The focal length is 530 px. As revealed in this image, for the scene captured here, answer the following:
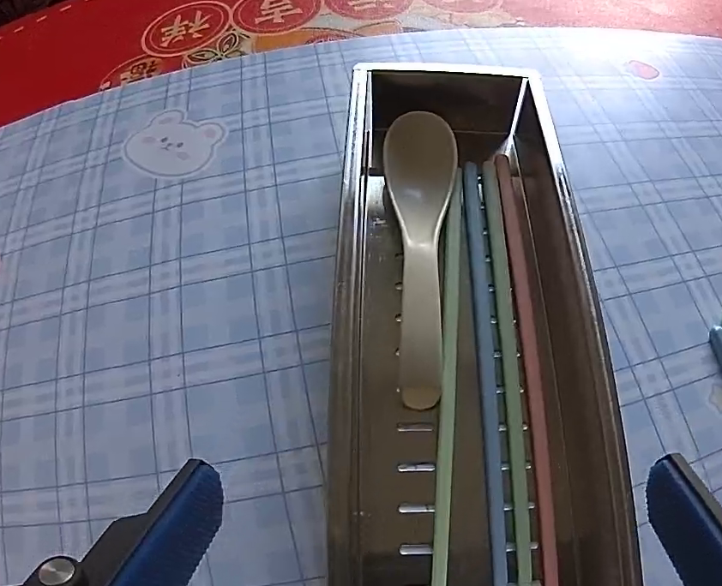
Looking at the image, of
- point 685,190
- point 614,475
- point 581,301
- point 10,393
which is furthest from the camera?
point 685,190

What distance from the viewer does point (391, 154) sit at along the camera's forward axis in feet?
0.832

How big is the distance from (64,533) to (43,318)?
10.7cm

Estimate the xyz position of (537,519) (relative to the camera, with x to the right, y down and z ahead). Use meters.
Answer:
(0.064, 0.085, 0.176)

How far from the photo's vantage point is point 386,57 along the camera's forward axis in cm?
32.4

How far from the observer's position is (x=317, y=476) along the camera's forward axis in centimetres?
19.2

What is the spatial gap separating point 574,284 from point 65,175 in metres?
0.289

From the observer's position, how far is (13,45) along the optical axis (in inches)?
15.29

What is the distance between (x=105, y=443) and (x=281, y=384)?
8.2cm

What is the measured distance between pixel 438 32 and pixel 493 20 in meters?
0.050

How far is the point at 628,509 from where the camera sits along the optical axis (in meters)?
0.140

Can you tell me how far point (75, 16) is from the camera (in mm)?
400

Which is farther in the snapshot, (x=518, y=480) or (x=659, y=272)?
(x=659, y=272)

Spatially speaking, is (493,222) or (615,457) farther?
(493,222)

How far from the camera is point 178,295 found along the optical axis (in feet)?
0.773

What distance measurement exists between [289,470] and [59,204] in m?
0.207

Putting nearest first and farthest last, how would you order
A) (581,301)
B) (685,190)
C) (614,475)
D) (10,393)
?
(614,475) → (581,301) → (10,393) → (685,190)

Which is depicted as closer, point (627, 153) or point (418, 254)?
point (418, 254)

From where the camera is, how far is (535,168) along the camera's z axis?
0.776 ft

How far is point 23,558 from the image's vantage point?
0.173 meters

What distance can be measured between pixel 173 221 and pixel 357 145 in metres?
0.104

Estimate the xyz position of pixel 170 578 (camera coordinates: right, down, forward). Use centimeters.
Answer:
(-3.8, 5.3, 8.5)

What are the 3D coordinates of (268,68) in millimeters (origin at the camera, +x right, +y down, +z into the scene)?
(-64, -146, 322)
